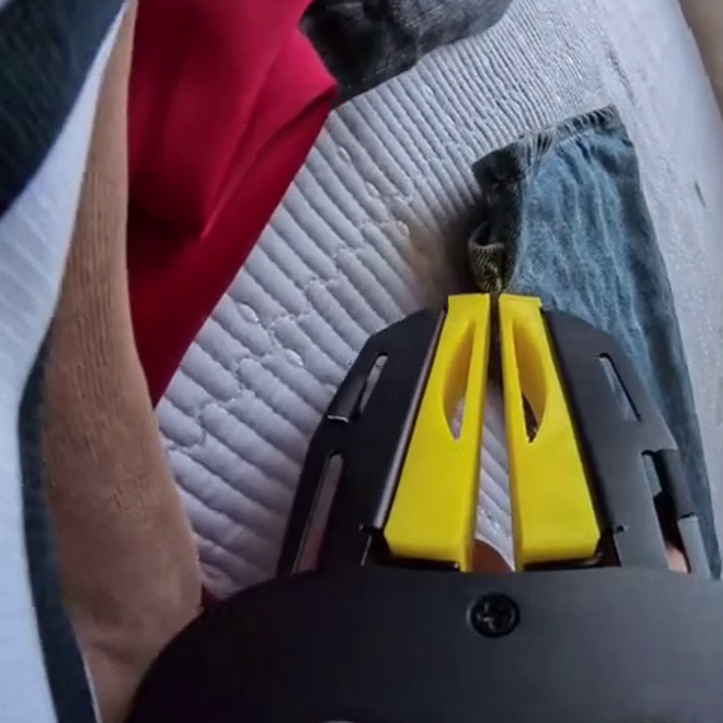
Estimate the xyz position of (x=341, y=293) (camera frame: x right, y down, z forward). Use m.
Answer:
(-0.007, -0.024, 0.155)

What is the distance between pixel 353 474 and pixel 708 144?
1.23 m

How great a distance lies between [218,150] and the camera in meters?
0.07

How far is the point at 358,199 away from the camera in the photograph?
0.16 metres

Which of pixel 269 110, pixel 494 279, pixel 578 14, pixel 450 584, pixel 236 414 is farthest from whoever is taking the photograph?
pixel 578 14

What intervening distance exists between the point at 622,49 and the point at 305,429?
600 millimetres

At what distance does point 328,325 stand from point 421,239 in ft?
0.20

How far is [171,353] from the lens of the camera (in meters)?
0.10

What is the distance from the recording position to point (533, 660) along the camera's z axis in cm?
4.4

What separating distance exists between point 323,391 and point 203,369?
4.2 centimetres

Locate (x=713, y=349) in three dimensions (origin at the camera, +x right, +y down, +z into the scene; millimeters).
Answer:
(582, 3, 548)

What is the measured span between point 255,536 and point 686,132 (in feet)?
3.04

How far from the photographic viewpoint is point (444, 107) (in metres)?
0.19

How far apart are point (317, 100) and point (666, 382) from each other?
1.260 ft

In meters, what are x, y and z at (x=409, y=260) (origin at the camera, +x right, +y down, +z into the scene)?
(0.019, -0.042, 0.173)

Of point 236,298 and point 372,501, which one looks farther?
point 236,298

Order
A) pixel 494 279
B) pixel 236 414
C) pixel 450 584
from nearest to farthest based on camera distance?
pixel 450 584 → pixel 236 414 → pixel 494 279

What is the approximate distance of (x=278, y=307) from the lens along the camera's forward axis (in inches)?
5.55

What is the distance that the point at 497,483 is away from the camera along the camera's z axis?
0.21m

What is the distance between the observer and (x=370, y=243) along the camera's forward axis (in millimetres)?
163

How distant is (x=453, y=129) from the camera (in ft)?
0.62

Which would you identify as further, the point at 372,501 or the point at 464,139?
the point at 464,139
